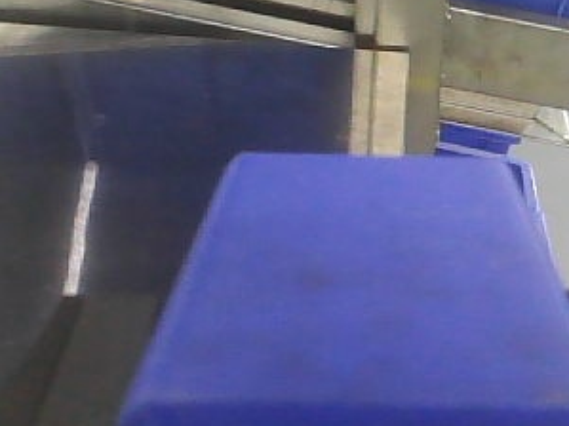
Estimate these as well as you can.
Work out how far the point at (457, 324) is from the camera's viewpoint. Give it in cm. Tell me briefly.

Somewhere near 8.5 cm.

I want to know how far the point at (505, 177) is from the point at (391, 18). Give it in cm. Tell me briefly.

Straight line: 53.5 cm.

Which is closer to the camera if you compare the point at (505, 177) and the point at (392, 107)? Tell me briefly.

Should be the point at (505, 177).

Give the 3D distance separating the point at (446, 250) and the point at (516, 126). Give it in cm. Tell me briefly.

roughly 65.7 cm

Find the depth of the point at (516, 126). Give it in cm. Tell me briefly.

Roughly 72.9 cm from the viewpoint.

